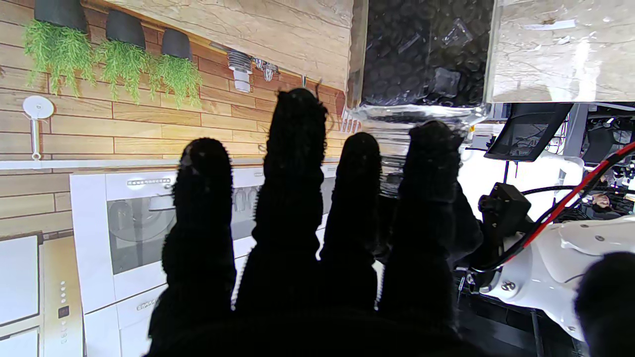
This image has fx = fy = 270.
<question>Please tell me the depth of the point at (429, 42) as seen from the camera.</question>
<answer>18.2cm.</answer>
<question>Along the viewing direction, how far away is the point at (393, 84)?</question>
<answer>It's roughly 19.7cm from the lens.</answer>
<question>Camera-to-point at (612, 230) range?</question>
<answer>That's 24.5cm.</answer>
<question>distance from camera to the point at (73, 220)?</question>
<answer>The camera is 40.3cm from the point at (73, 220).</answer>
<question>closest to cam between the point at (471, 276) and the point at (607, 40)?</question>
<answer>Looks like the point at (471, 276).</answer>
